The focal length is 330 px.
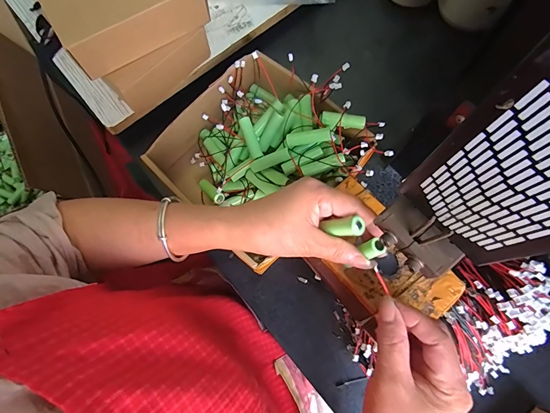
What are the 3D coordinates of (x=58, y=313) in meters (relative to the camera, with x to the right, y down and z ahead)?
(-0.155, 0.076, 0.234)

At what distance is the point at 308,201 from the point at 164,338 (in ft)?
0.489

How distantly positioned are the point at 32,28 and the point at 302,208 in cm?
49.0

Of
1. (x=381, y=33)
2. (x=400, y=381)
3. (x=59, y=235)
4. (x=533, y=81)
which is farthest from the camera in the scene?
(x=381, y=33)

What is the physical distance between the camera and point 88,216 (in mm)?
304

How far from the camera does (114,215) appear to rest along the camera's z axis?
301 mm

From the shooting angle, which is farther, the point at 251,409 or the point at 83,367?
the point at 251,409

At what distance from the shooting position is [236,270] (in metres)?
0.417

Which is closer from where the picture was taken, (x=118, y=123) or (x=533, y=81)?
(x=533, y=81)

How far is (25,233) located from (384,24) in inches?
21.18

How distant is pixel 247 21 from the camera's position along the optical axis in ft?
1.550

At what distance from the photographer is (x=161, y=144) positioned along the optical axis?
405 mm

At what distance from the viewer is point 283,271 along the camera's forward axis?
0.411m

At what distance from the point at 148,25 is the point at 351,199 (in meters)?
0.298

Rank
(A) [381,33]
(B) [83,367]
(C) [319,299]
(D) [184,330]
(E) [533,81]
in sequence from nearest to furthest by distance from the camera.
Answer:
1. (E) [533,81]
2. (B) [83,367]
3. (D) [184,330]
4. (C) [319,299]
5. (A) [381,33]

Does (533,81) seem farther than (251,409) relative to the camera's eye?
No

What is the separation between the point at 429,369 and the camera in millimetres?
232

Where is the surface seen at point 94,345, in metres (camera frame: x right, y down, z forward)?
(-0.114, 0.088, 0.208)

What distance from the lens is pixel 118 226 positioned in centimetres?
29.3

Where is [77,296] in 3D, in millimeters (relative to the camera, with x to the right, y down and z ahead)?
(-157, 71, 260)

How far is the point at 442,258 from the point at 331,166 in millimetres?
168

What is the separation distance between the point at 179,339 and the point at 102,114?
325mm

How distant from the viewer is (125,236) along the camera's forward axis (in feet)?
0.953
